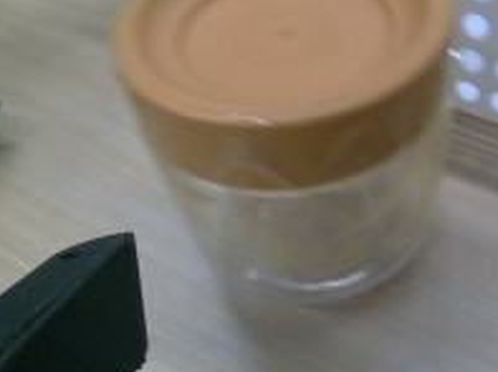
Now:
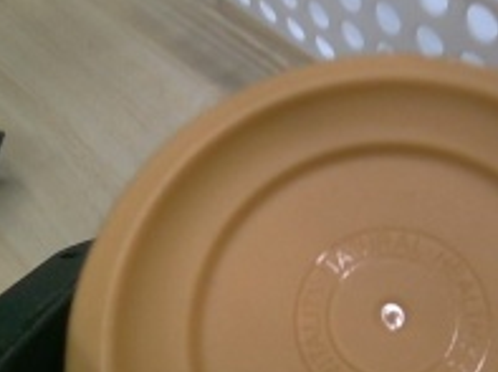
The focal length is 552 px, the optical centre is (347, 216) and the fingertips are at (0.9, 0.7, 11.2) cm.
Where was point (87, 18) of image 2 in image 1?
[46, 36]
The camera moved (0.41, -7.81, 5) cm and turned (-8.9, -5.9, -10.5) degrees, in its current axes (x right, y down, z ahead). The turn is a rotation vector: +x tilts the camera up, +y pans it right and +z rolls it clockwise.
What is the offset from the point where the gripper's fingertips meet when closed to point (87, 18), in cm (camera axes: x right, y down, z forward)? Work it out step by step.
Match in image 1: (46, 36)
Lens distortion: small
With the camera's turn undone = (46, 36) rotated by (8.9, 5.9, 10.5) degrees = (143, -103)
Disparity in y = -103 - 18 = -121 px
Pixels from centre = -103 - 216 = -319 px
Depth = (focal length * move down - pixels from centre * move ahead) / disparity = (552 * (-7.81) - (-319) * 5) / (-121) = (-4311.12 - (-1595)) / (-121) = -2716.12 / (-121) = 22.4 cm
Right of the camera: about -10.7 cm
Down from the camera: about -8.1 cm
Offset = (right, down, depth) - fingertips = (-10.7, -8.1, 22.4) - (0.9, 0.7, 11.2) = (-11.6, -8.8, 11.2) cm
Would closing now pinch that exact spot? no
